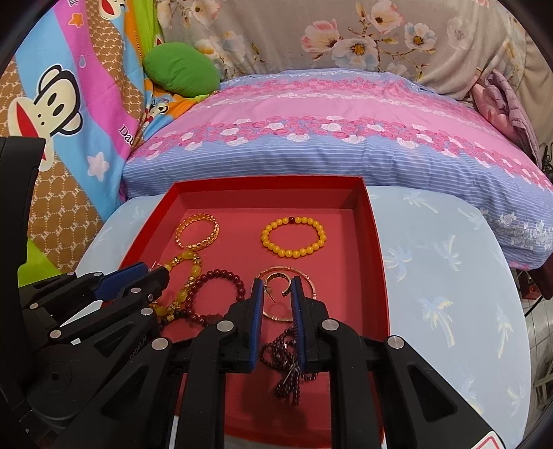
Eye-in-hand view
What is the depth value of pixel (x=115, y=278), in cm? ~12.1 cm
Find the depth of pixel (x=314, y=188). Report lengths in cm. ~24.1 cm
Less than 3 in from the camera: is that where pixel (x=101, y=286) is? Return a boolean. false
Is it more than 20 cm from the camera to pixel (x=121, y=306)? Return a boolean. false
